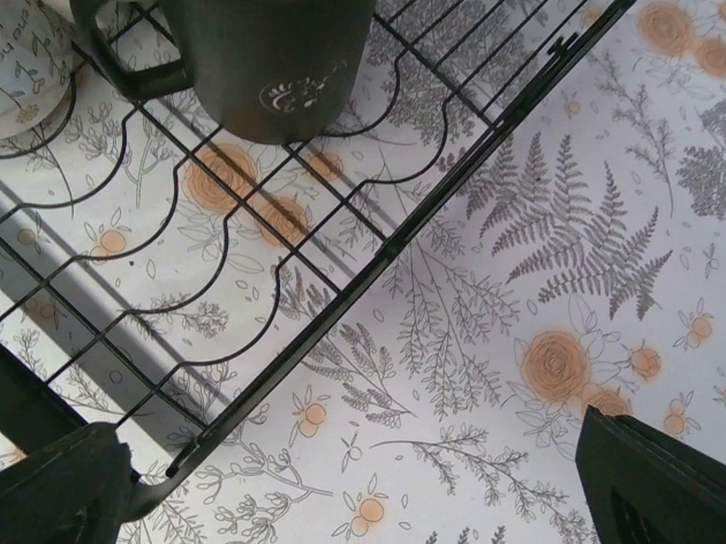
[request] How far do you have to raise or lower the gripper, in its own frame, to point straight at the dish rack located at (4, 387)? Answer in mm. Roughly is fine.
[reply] 54 millimetres down
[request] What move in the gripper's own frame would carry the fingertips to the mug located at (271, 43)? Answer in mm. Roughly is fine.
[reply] 32 millimetres to the left, then 70 millimetres up, then 107 millimetres forward
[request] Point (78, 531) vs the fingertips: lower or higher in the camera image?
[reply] lower
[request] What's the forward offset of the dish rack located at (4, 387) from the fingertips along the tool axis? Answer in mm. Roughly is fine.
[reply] 81 millimetres
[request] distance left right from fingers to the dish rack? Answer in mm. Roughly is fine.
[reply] 144 millimetres to the left
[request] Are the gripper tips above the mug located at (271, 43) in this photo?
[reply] no
